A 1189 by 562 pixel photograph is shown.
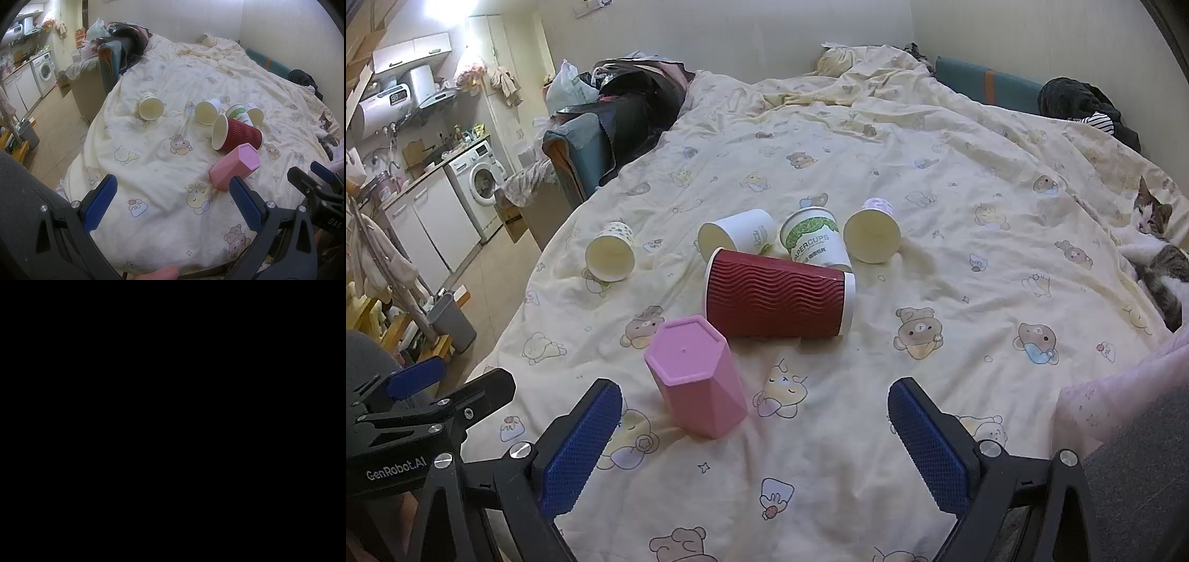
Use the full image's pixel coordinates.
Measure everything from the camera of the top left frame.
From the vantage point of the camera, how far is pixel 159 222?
0.170 m

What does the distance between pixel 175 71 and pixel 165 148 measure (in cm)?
49.9

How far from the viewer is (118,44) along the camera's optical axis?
50.0 centimetres

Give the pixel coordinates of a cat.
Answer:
(326, 131)

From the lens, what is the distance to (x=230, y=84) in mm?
597

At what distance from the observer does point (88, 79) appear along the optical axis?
660 millimetres

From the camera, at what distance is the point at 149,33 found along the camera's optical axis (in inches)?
40.23

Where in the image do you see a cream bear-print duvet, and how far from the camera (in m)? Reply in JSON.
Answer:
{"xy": [172, 150], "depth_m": 0.304}

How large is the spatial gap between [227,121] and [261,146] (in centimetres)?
12.7

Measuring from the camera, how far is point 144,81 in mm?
474

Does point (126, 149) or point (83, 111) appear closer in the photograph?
point (126, 149)

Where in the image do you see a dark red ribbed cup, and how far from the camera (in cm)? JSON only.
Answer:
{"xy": [236, 135], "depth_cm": 27.1}

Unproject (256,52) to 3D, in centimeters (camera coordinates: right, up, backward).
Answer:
(99.8, 102.3, -110.3)

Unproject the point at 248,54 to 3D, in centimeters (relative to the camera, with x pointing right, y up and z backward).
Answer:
(95.1, 106.2, -122.7)

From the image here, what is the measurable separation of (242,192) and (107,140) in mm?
263

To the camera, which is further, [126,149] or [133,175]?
[126,149]

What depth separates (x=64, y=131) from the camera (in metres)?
0.990

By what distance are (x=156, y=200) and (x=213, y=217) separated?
0.347 ft

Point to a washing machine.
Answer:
(45,71)

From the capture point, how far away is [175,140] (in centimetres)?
33.2

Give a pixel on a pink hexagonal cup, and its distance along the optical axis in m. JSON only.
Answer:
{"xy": [234, 167], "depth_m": 0.193}

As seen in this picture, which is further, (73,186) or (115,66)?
(115,66)
